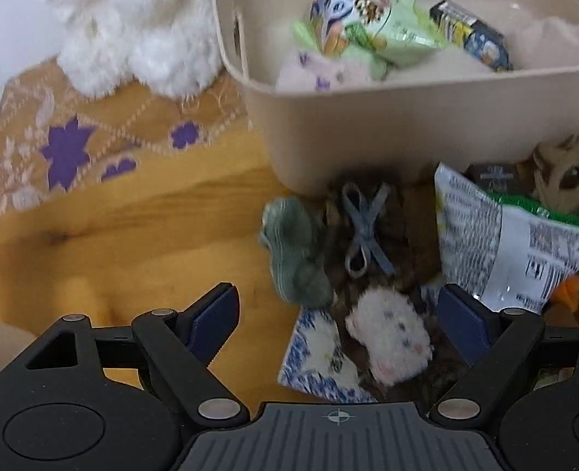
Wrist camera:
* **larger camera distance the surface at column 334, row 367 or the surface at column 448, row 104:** surface at column 334, row 367
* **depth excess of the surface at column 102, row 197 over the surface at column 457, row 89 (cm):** 14.3
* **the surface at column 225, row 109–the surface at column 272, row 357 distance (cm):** 19.3
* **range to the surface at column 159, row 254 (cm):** 27.4
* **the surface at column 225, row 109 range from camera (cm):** 31.3
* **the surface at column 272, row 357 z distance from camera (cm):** 23.8
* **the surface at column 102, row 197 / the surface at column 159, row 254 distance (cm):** 7.6
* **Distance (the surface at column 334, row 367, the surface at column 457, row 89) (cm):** 15.2
